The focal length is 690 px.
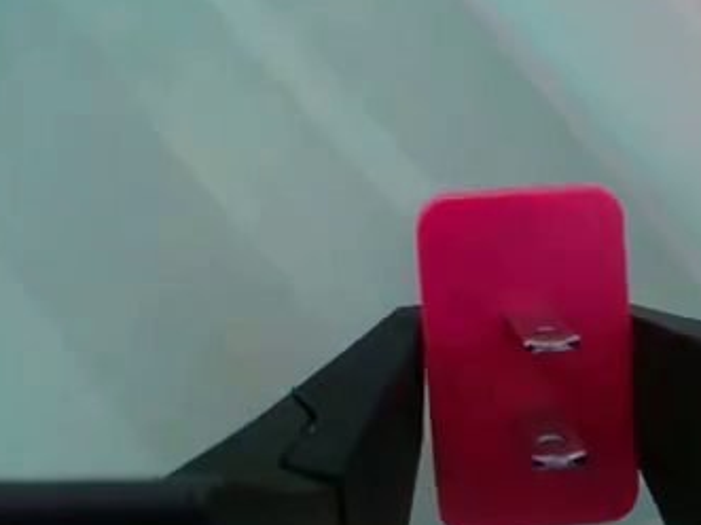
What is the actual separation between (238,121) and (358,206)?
0.134 ft

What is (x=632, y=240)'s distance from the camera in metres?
0.172

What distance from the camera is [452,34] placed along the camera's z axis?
7.52 inches

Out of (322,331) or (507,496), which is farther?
(322,331)

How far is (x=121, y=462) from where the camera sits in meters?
0.174

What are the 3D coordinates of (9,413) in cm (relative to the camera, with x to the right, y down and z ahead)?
(-8.0, 3.6, 18.0)

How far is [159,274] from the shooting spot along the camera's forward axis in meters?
0.184

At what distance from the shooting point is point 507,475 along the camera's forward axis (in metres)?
0.096

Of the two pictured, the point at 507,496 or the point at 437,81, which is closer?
the point at 507,496

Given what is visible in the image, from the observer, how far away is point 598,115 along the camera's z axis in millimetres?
181

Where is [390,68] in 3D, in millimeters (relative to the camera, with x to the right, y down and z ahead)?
(11, -54, 191)

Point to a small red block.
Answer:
(524, 352)

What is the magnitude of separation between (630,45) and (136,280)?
5.84 inches

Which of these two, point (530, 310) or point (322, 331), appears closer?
point (530, 310)

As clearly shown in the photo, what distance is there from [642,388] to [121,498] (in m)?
0.071

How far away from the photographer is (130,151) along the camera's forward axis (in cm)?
19.2

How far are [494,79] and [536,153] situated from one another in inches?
0.98

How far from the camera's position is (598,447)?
0.094 metres
